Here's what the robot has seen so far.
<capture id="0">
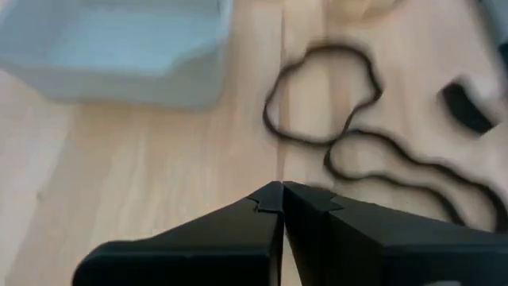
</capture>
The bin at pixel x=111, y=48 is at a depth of 25.0 cm.
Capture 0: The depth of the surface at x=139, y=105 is 22.9 cm.
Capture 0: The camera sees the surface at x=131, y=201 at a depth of 19.7 cm.
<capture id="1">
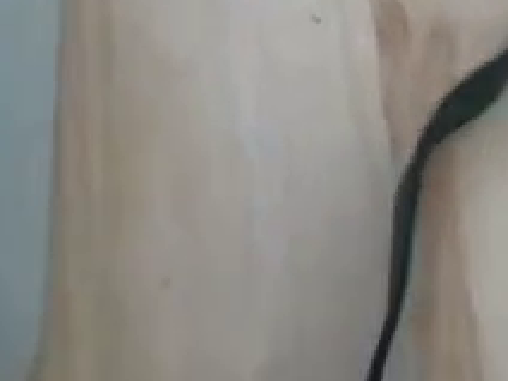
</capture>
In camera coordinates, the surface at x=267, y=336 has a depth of 10.8 cm.
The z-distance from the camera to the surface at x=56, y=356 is 10.9 cm.
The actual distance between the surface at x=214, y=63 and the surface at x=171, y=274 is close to 3.5 cm.
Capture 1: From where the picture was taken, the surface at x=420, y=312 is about 10.8 cm away.
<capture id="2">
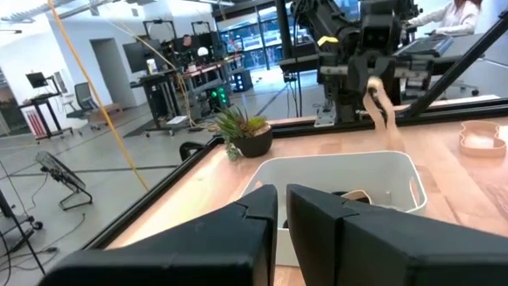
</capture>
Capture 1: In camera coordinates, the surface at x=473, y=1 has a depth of 12.8 cm.
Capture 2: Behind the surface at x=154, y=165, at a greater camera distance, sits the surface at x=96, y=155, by 92.6 cm.
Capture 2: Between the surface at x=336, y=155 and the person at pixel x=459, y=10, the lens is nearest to the surface at x=336, y=155.
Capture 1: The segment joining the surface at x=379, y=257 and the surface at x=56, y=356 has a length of 4.8 cm.
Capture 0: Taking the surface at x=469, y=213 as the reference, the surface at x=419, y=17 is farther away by 7.9 cm.
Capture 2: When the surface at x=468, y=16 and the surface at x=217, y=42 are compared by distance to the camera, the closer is the surface at x=468, y=16.
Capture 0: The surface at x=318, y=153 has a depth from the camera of 21.7 cm.
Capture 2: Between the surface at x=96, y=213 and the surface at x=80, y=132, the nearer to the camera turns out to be the surface at x=96, y=213.
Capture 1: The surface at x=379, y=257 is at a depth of 11.2 cm.
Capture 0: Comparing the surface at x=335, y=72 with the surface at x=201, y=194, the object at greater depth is the surface at x=335, y=72.
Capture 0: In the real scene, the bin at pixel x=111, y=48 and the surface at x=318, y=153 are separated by 22.1 cm, point to point.
